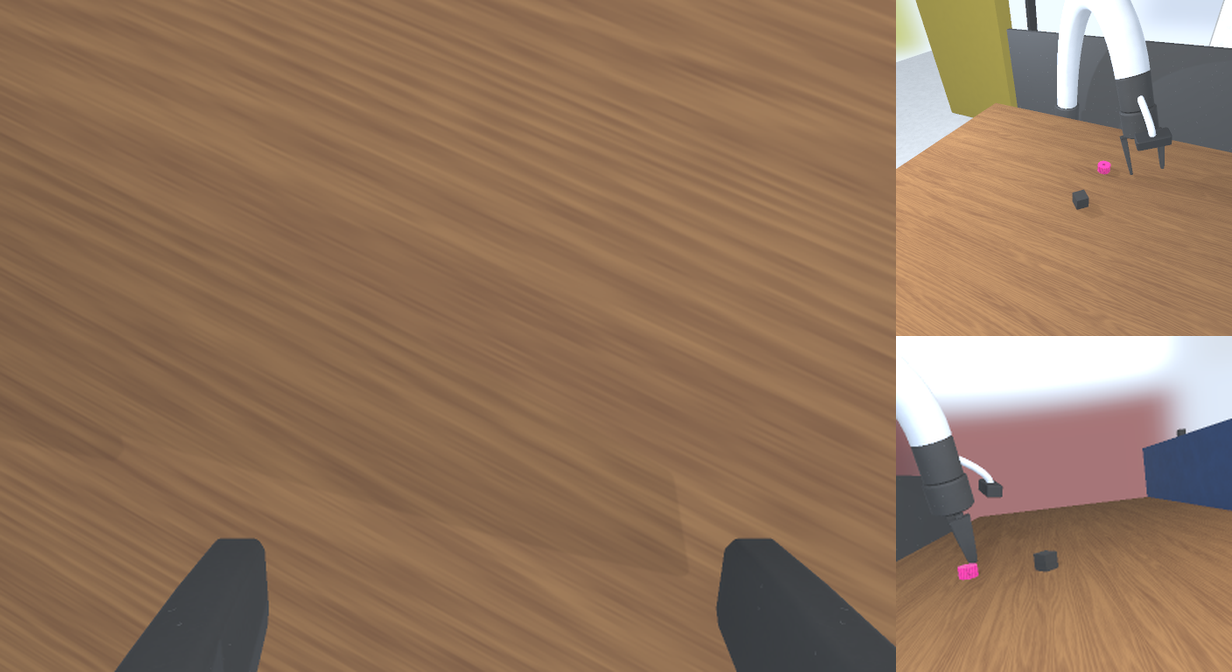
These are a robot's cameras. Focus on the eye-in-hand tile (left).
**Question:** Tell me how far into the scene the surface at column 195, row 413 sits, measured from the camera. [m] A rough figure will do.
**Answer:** Approximately 0.15 m.

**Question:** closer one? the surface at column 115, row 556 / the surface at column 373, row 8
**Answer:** The surface at column 373, row 8.

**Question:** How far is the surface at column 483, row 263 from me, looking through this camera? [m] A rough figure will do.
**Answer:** Approximately 0.14 m.

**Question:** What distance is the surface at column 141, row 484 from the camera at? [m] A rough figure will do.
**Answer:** Approximately 0.16 m.

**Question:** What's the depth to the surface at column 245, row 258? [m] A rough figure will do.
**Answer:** Approximately 0.15 m.

